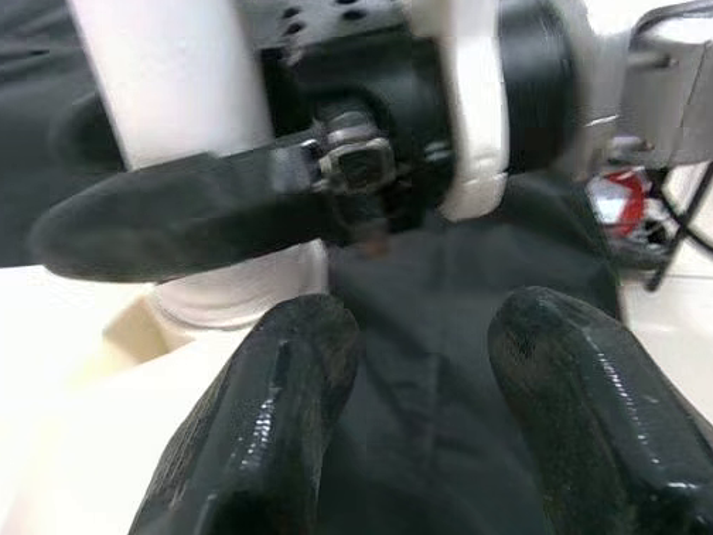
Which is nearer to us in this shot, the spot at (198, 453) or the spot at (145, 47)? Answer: The spot at (198, 453).
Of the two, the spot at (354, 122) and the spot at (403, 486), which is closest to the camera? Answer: The spot at (354, 122).
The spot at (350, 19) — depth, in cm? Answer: Approximately 12.8 centimeters.
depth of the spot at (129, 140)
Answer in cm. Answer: Approximately 13.0 centimeters.
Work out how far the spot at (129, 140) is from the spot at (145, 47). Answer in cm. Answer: Approximately 2.1 centimeters.
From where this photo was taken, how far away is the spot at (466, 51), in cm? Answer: Approximately 11.8 centimeters.
